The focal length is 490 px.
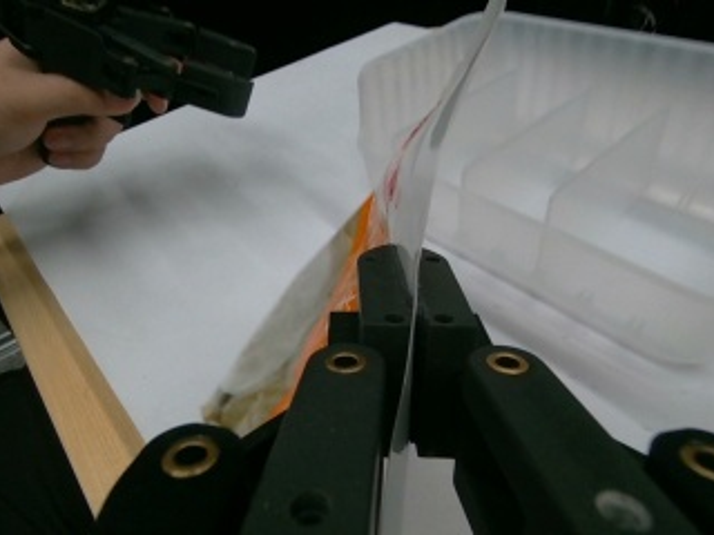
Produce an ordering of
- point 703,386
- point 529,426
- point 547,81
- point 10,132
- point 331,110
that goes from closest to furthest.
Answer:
point 529,426, point 703,386, point 10,132, point 547,81, point 331,110

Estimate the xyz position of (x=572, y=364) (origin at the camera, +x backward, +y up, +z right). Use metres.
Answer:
(-0.219, -0.044, 0.098)

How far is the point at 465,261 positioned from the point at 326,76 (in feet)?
0.973

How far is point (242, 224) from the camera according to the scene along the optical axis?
32.7 cm

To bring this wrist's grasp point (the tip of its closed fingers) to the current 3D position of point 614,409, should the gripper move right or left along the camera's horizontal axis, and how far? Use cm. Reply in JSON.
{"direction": "right", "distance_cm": 9.9}

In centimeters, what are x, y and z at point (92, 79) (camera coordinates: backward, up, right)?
(-25.0, 9.8, -13.7)

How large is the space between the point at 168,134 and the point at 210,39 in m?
0.143

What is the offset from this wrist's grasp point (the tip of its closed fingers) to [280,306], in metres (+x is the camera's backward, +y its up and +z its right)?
(-0.153, -0.015, -0.051)

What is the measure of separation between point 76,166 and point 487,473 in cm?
31.9

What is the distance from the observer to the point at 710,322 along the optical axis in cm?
18.9

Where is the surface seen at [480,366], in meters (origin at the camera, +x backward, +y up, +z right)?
(-0.071, -0.014, 0.018)

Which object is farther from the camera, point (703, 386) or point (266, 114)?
point (266, 114)

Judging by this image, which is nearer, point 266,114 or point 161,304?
point 161,304

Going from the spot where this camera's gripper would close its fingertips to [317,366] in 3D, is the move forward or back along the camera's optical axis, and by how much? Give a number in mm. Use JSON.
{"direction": "back", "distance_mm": 40}

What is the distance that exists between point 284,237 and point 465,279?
118mm

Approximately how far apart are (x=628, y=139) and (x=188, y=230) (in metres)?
0.273

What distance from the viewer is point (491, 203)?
239 millimetres

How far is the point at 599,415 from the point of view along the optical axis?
0.657 feet

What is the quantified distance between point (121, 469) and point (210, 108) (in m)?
0.194

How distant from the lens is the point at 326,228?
31.2 centimetres

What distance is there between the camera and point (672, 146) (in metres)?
0.288

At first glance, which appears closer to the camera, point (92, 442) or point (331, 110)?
point (92, 442)

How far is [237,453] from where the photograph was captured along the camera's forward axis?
58 millimetres

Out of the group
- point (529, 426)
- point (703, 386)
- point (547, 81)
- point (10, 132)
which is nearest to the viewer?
point (529, 426)

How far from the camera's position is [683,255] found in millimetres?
260

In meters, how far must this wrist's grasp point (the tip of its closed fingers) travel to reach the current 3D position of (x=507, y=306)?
0.152

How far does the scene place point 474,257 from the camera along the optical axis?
0.276 meters
